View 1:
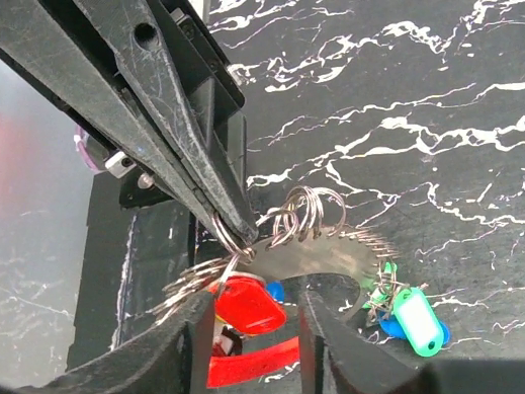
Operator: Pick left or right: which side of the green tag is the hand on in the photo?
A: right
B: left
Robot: B
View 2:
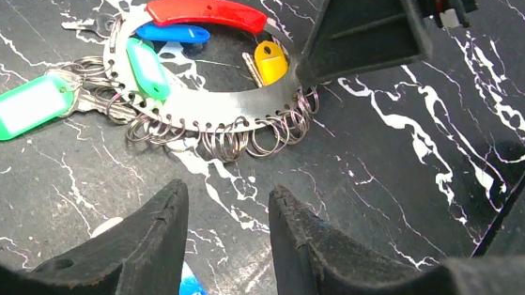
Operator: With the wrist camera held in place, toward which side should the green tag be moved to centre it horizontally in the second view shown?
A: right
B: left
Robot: A
